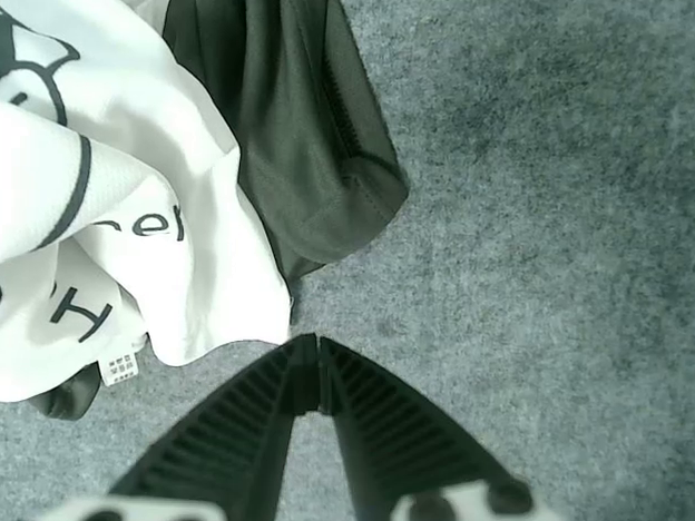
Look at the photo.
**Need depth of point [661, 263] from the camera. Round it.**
18 cm

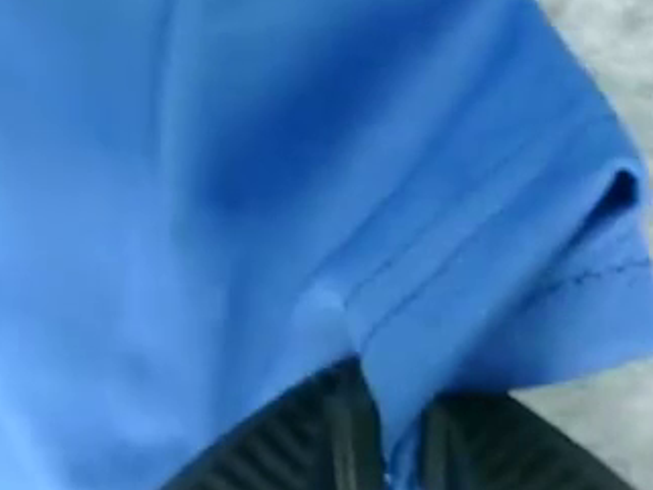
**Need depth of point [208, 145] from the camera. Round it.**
13 cm

